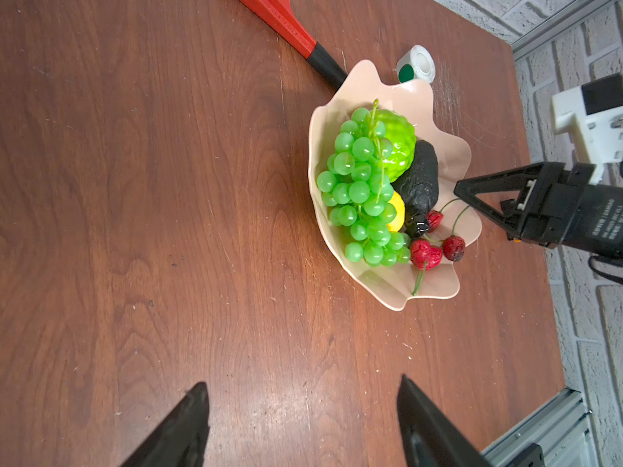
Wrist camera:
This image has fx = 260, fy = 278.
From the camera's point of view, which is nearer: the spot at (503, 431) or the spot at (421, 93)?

I'd say the spot at (421, 93).

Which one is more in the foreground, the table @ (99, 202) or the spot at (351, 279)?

I'd say the table @ (99, 202).

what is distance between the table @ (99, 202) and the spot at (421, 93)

14.0 inches or so.

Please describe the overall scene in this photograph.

A pale, wavy-edged bowl holding green grapes, red cherry-like items and other produce-like objects rests on a brown wooden surface. A black robotic gripper reaches in from the right, and the dark tips of another gripper appear at the bottom edge. Light-coloured brickwork is visible along the right side.

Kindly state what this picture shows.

The picture shows a bowl of assorted fruit-like items on a brown wooden surface, with a black robotic gripper beside it.

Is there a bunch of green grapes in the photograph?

Yes, there is.

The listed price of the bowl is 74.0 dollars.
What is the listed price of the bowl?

The listed price of the bowl is 74.0 dollars.

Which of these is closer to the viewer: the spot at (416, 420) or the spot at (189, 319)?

The spot at (416, 420) is closer to the camera.

